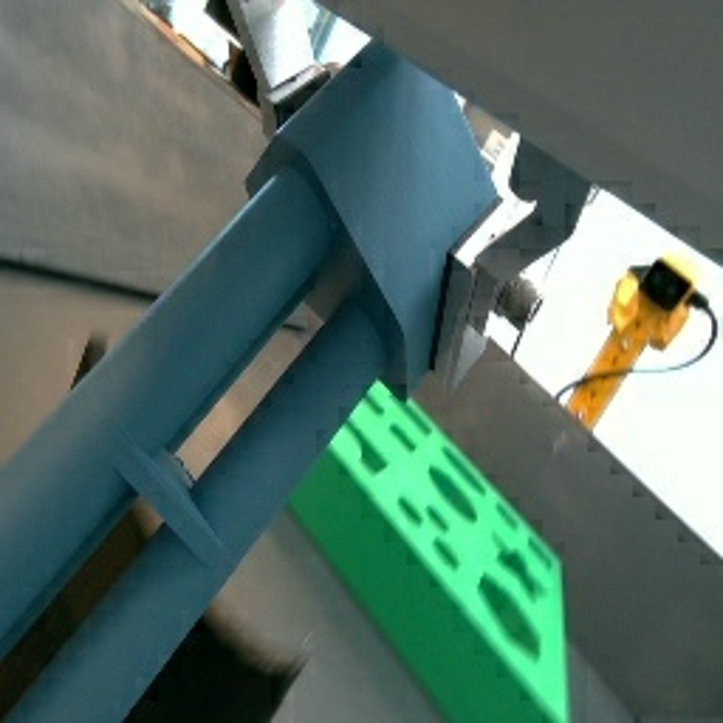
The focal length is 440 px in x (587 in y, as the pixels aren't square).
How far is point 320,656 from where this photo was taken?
0.241m

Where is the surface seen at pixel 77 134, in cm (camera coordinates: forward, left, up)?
(34.6, 21.9, 13.5)

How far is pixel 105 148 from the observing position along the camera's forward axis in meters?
0.366

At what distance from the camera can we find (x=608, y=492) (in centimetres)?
47.4

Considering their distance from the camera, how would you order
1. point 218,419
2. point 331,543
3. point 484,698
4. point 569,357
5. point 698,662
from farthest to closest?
1. point 569,357
2. point 698,662
3. point 218,419
4. point 331,543
5. point 484,698

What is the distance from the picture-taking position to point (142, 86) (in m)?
0.409

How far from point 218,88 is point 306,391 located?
1.593ft

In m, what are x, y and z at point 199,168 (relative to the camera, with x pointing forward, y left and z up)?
(0.464, 0.163, 0.154)

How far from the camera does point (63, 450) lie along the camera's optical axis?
9.0 cm

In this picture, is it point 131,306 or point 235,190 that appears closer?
point 131,306

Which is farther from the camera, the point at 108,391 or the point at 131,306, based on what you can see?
the point at 131,306

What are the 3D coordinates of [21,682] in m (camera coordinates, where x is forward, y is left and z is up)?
(0.144, 0.109, -0.079)

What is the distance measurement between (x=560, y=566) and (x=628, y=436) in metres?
1.324

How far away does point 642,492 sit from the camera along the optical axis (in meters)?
0.464

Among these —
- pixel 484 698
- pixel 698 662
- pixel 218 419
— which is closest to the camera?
pixel 484 698

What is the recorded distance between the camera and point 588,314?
1401 mm

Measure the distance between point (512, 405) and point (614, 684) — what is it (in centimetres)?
23.4

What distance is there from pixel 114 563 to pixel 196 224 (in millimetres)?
344

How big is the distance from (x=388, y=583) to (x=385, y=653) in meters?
0.031

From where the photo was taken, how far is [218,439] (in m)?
0.320

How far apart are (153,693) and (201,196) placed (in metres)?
0.395

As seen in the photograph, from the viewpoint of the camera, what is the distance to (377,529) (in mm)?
287

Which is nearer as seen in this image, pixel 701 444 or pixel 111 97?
pixel 111 97
